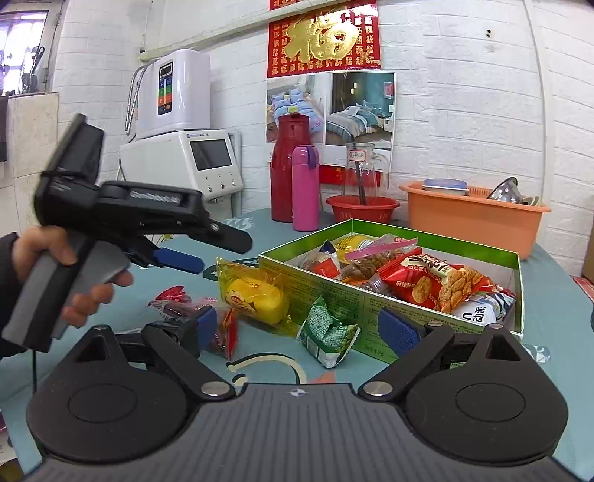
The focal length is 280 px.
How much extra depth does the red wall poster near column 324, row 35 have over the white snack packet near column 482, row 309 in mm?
about 460 millimetres
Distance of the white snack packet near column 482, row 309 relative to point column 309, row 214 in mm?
about 473 millimetres
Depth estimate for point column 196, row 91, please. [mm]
about 739 millimetres
